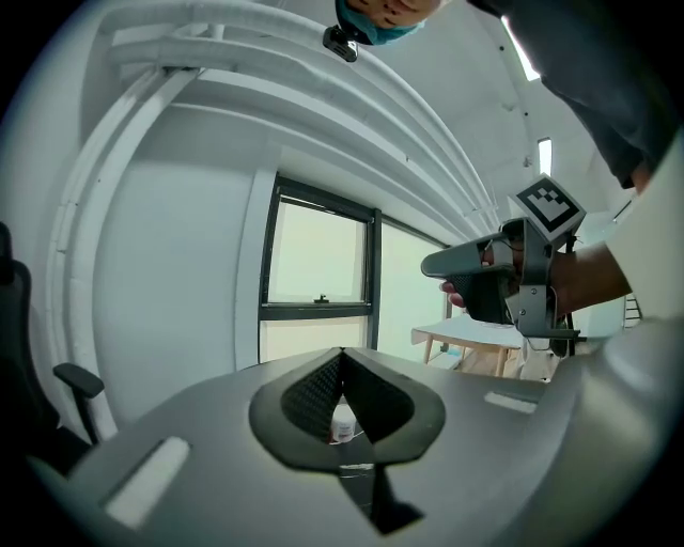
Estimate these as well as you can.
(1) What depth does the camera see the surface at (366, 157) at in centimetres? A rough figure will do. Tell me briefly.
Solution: Somewhere near 102 cm.
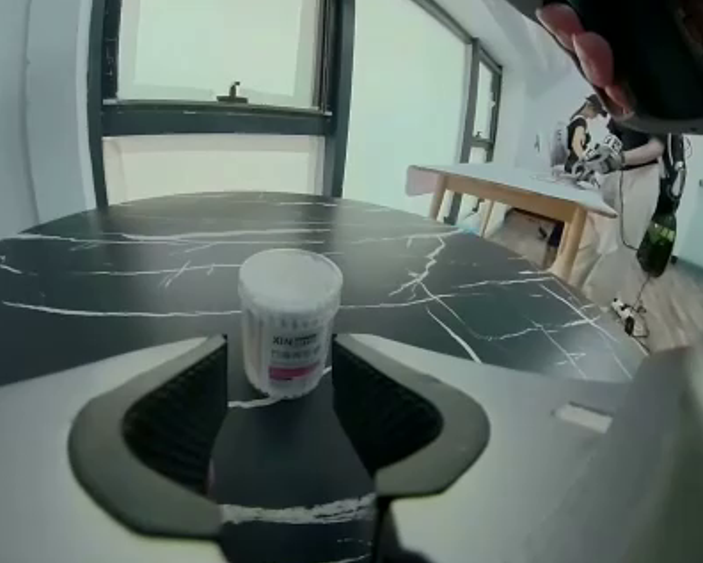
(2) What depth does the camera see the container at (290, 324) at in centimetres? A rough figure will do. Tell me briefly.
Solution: Somewhere near 13 cm.
